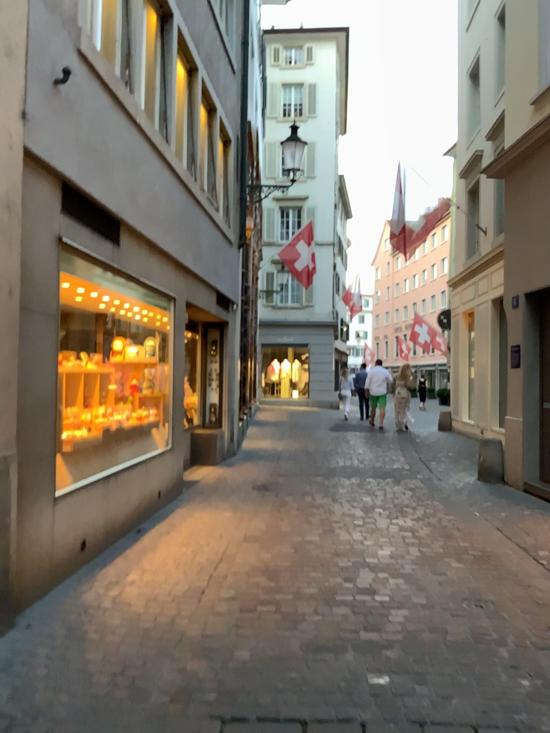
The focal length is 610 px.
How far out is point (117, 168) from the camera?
470cm

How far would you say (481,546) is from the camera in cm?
482

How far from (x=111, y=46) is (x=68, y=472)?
3.11 meters

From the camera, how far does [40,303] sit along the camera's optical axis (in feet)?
10.9

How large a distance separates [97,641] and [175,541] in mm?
1768

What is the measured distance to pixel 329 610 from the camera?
3.55 metres

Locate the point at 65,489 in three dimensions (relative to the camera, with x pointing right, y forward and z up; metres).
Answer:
(-1.34, 3.95, -0.85)

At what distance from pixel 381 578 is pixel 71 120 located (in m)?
3.59

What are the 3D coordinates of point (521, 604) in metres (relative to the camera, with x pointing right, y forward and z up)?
(1.49, 3.69, -1.48)

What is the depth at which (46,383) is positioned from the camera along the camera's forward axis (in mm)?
3361

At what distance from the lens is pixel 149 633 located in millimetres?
3203

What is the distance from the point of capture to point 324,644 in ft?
10.2

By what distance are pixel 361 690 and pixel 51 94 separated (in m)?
3.54

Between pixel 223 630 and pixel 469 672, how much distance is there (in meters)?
1.25

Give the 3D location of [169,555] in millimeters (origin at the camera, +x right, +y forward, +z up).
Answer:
(-764, 4469, -1436)

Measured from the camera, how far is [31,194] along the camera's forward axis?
130 inches

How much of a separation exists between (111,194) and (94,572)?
269cm

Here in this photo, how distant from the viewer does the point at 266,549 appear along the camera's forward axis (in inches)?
186
